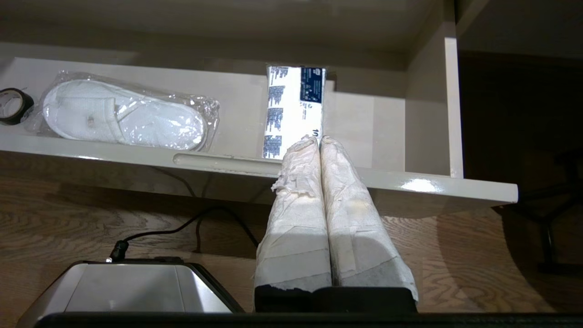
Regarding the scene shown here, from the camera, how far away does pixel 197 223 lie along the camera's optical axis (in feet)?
2.83

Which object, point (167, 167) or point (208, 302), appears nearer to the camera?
point (167, 167)

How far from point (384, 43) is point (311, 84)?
0.531 ft

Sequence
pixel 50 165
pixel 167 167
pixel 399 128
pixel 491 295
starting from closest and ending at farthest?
pixel 167 167
pixel 50 165
pixel 399 128
pixel 491 295

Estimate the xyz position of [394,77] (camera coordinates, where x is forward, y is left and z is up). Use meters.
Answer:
(0.544, -0.190, 0.162)

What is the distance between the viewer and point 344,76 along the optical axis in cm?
54.8

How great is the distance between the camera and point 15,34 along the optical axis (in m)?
0.57

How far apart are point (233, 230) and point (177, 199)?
7.77 inches

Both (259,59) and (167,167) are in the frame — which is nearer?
(167,167)

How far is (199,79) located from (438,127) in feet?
1.37

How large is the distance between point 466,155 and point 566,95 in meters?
0.42

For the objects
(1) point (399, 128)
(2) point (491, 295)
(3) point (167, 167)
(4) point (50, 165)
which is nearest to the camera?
(3) point (167, 167)

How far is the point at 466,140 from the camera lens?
36.33 inches

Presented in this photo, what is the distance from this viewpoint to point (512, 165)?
0.90 m

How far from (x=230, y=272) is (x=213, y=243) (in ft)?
0.31

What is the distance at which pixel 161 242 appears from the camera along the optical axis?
848 mm

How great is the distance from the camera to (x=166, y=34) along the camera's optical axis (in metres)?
0.57

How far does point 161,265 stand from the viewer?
0.59 meters

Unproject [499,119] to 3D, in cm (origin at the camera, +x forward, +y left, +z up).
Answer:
(94.2, -67.2, 14.7)

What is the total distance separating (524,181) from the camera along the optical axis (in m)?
0.89

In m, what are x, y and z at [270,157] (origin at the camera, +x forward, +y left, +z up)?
(0.470, 0.034, 0.012)

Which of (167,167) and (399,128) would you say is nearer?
(167,167)

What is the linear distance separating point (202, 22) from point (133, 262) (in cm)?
49.3
